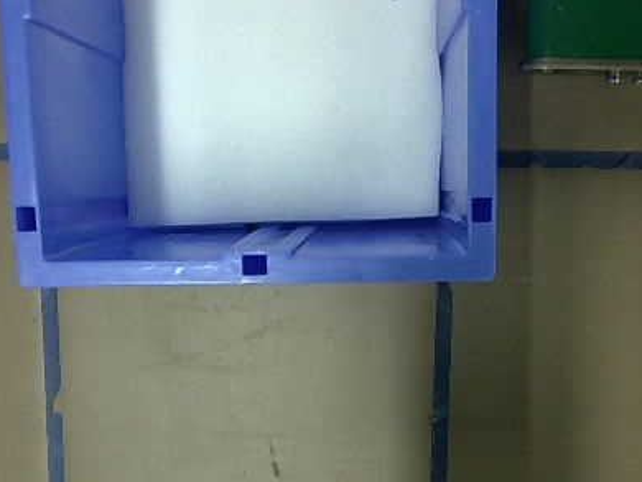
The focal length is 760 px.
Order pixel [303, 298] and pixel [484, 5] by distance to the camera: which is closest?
Pixel [484, 5] is nearer.

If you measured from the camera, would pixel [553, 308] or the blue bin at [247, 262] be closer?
That's the blue bin at [247, 262].

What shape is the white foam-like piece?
Roughly rectangular

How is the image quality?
The image is somewhat soft and grainy, with a bright white area and dimmer surroundings.

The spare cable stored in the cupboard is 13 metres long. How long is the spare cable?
13 metres

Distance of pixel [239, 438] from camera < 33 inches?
yes

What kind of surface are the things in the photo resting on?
A flat brownish surface marked with dark tape lines

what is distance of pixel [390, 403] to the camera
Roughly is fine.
18 inches.

